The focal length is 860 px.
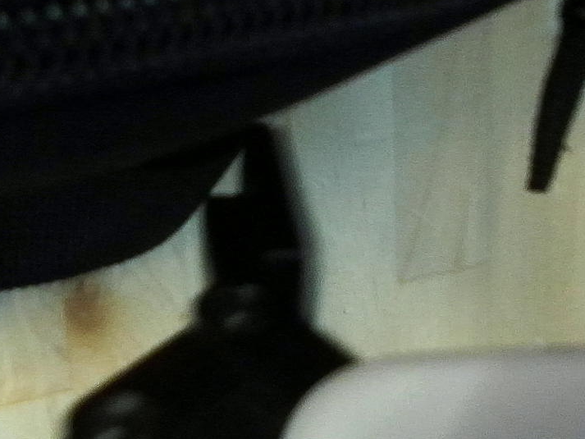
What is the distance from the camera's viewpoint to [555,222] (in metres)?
0.240

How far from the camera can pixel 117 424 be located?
102 millimetres

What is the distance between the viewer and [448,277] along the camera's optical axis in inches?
8.95

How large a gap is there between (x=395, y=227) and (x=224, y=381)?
0.369ft

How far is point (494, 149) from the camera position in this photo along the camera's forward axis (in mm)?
225

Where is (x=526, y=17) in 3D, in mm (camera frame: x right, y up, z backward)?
(57, 50, -220)

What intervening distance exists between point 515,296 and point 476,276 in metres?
0.015

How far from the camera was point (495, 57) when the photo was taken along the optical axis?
0.715 feet

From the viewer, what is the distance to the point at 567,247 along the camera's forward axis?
244 mm

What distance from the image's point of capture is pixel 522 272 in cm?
23.9

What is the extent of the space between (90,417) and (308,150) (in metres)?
0.107

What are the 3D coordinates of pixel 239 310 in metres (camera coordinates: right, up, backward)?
(-0.007, -0.012, -0.118)

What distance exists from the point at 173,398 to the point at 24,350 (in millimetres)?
80

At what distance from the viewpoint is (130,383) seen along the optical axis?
11.0cm

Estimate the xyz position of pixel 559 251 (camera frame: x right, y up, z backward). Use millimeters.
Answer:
(70, -8, -243)

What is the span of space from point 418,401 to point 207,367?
32 millimetres

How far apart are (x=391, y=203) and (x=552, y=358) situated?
117mm

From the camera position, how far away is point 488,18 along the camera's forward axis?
214mm
